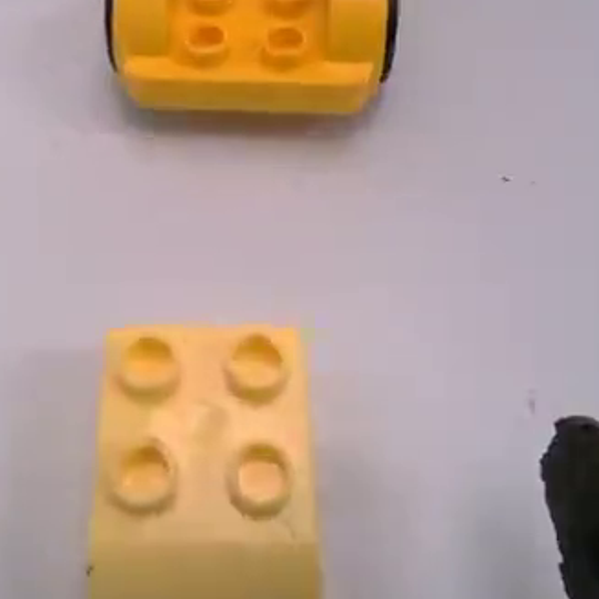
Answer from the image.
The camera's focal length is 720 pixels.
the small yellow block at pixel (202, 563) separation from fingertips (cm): 1.3
